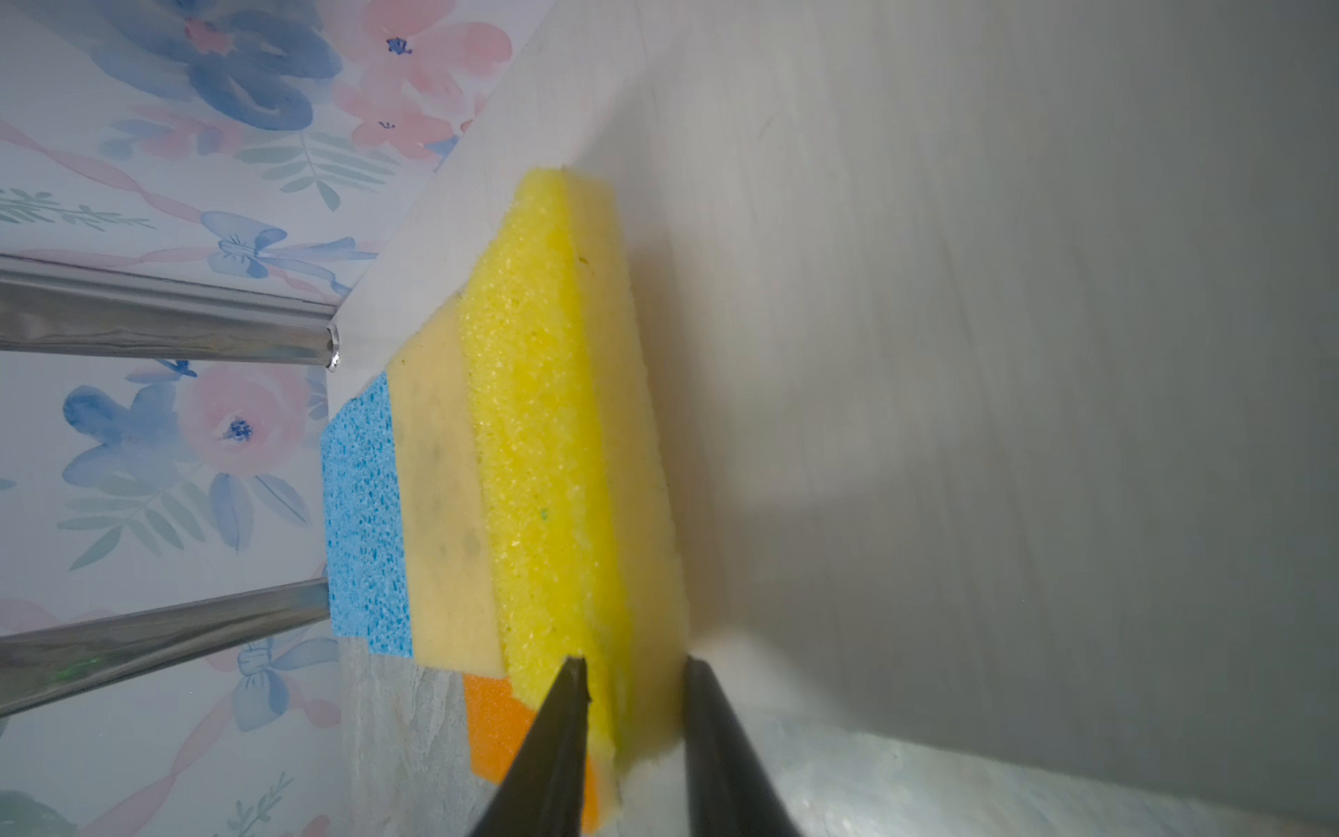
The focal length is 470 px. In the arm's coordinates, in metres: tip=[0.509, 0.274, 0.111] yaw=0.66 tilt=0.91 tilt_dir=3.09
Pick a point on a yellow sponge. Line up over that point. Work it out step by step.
Yellow sponge: pixel (542, 434)
Spot straight below the gripper: (629, 686)
Offset right in the image: about -0.022 m
Offset up in the image: about 0.047 m
Image right, in the arm's axes = (cos(yaw), sin(yaw)) = (cos(0.66), sin(0.66)) = (0.790, 0.613)
Image up, in the arm's axes = (-sin(yaw), cos(yaw)) = (-0.613, 0.790)
Move = offset right * image right + offset up * image up = -0.022 * (0.790, 0.613) + 0.047 * (-0.613, 0.790) = (-0.046, 0.024) m
Goal = tip + move = (0.509, 0.274) + (-0.046, 0.024) = (0.463, 0.298) m
Length of the move = sqrt((-0.046)^2 + 0.024^2) = 0.052 m
Lined up before moving (within 0.02 m)? 0.052 >= 0.02, so no
